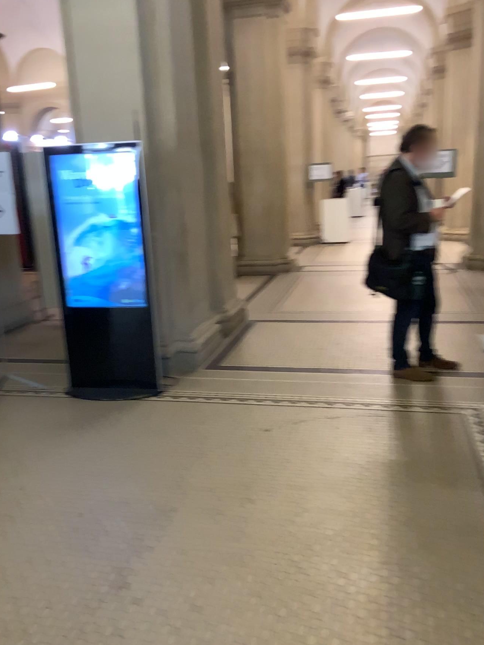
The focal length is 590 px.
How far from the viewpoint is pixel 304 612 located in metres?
2.13

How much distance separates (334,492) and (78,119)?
3.32m

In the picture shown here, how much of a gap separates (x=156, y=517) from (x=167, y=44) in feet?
11.7

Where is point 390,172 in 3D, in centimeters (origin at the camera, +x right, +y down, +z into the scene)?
(103, -104, 405)

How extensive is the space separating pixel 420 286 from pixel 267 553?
2357 mm

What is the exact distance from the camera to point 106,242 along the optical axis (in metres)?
4.29

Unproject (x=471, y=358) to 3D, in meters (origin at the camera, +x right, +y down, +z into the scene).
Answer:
(1.80, 0.29, 4.62)

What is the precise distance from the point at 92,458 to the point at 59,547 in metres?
0.86

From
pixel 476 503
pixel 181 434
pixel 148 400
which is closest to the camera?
pixel 476 503

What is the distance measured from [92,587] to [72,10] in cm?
389

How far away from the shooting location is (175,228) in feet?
16.2

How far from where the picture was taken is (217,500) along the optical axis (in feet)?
9.50

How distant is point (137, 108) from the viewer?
4494mm

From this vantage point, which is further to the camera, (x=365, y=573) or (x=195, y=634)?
(x=365, y=573)

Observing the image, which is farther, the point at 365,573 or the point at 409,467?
the point at 409,467

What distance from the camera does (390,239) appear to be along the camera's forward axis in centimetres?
405

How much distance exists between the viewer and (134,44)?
4.42 m

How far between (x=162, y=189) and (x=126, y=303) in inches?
39.9

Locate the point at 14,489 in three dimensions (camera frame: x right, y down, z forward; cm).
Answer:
(-119, 88, 310)

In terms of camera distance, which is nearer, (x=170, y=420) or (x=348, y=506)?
(x=348, y=506)

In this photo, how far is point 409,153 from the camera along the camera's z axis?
4.15 meters

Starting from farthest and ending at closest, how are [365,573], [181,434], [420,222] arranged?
1. [420,222]
2. [181,434]
3. [365,573]

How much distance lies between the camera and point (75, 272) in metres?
4.40
